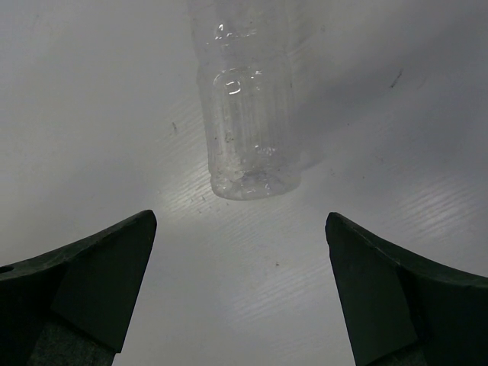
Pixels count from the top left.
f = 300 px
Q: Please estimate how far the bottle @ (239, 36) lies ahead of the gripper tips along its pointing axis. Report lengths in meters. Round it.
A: 0.15 meters or so.
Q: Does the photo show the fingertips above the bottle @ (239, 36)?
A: Nope.
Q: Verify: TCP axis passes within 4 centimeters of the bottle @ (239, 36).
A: Yep.
